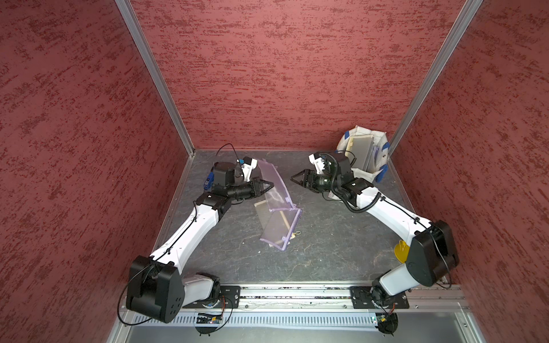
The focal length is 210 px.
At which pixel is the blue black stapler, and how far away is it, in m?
(209, 181), 1.046 m
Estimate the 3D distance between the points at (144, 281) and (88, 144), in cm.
44.6
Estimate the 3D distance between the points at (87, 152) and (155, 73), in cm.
46.7
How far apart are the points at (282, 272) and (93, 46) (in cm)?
97.4
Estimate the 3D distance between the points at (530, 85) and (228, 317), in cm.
113.9
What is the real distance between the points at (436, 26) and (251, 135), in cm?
92.1
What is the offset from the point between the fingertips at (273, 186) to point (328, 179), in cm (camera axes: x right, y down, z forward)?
19.2, -2.8, -5.1
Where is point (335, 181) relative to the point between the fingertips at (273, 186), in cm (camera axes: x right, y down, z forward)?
20.1, -2.6, -11.3
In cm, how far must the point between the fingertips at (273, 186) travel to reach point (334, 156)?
25.9
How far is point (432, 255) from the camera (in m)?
0.435
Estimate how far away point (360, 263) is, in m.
0.837
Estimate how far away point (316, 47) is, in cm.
82.0
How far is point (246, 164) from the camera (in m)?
0.720
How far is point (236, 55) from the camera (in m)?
0.844
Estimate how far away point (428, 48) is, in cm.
83.5
